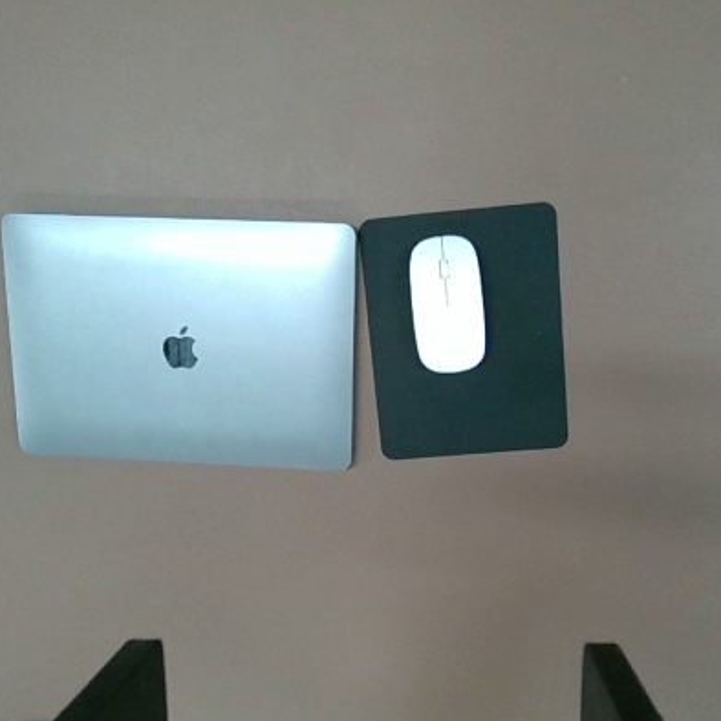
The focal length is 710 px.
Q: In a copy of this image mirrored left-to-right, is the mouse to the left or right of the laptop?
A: left
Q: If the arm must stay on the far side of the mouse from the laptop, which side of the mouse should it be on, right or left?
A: right
